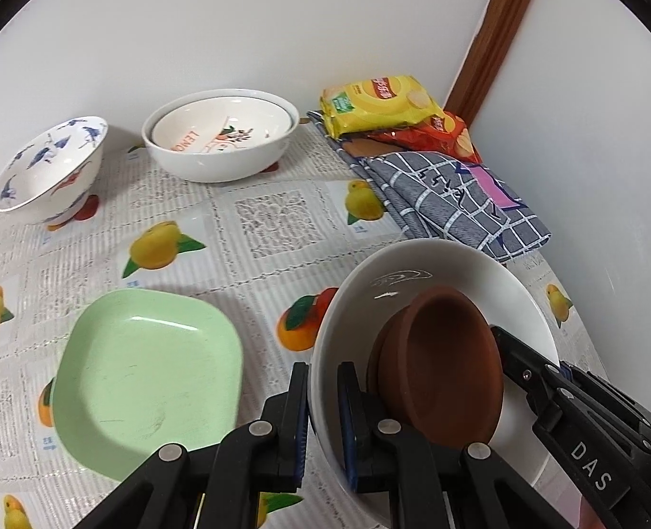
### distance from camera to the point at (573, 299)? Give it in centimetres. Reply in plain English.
The point at (573, 299) sits about 45.3 centimeters away.

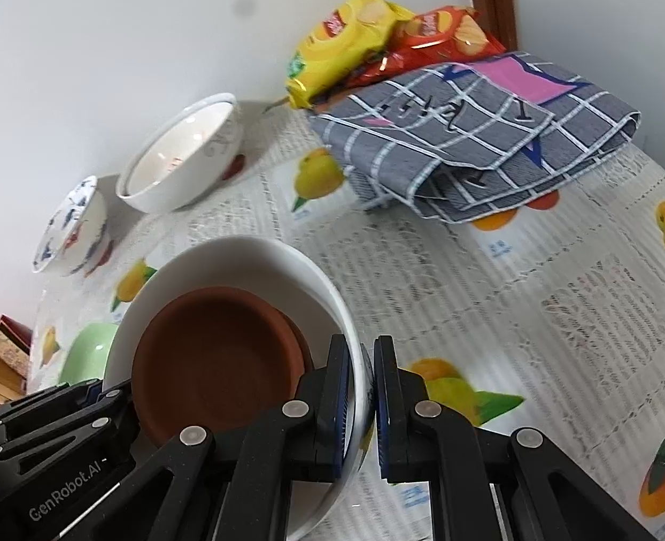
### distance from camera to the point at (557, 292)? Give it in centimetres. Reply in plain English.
The point at (557, 292) sits about 17.7 centimeters away.

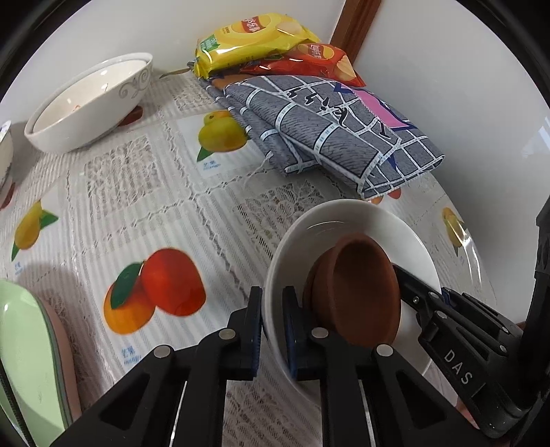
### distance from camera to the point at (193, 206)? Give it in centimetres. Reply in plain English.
The point at (193, 206) sits about 16.1 centimeters away.

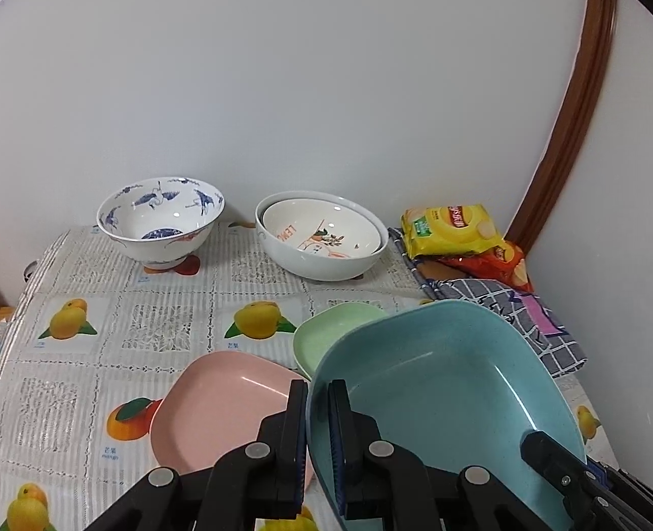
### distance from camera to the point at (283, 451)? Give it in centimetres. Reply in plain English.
The point at (283, 451) sits about 7.1 centimeters away.

